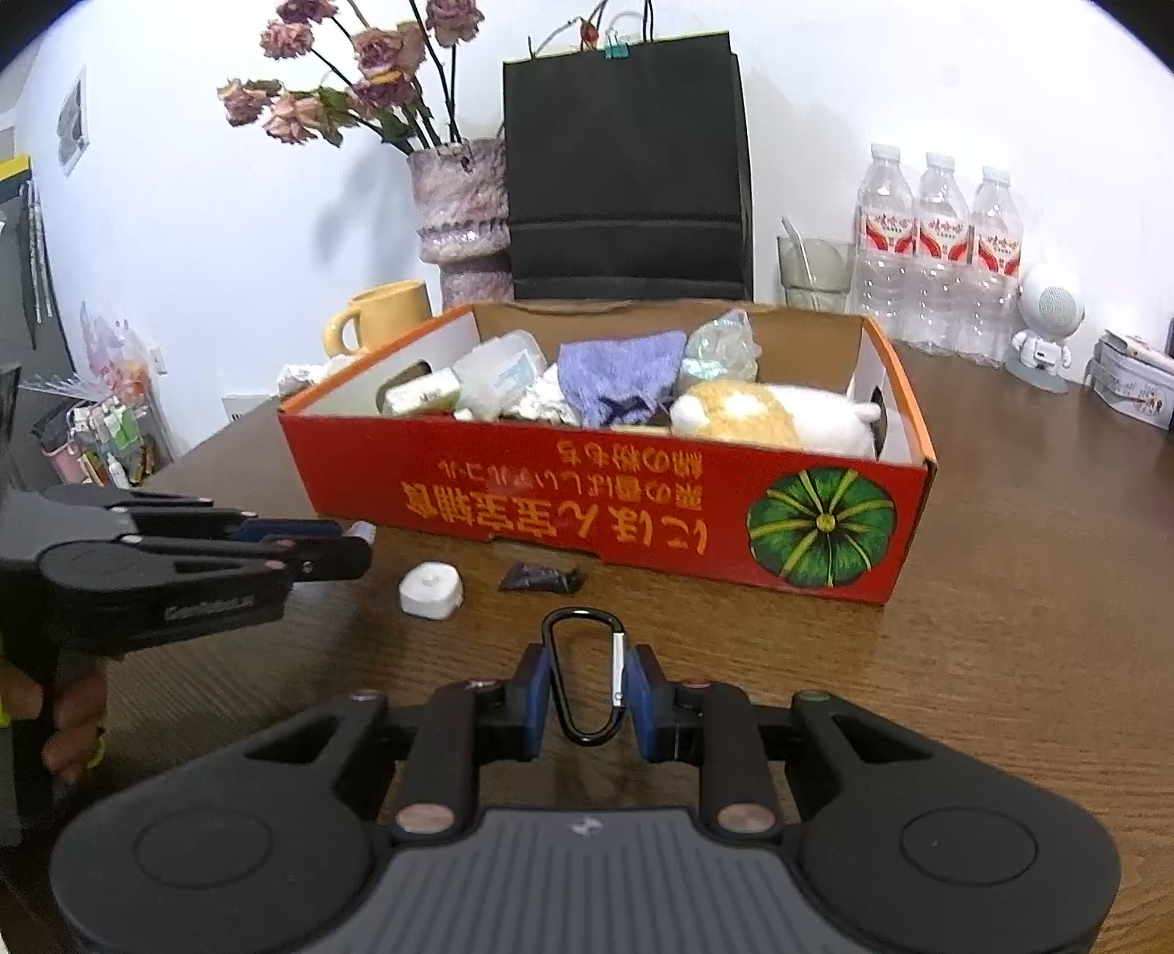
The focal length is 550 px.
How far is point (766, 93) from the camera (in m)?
0.434
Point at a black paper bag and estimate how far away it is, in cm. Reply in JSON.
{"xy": [629, 153], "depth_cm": 44.5}
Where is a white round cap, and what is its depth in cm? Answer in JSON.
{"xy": [430, 591], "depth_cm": 23.5}
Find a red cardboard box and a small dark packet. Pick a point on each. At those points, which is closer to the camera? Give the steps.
Red cardboard box: at (817, 525), depth ≈ 20.0 cm
Small dark packet: at (532, 577), depth ≈ 24.4 cm
Depths: 20.0 < 24.4
Closer: red cardboard box
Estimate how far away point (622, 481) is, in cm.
22.1
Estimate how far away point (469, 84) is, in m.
0.534
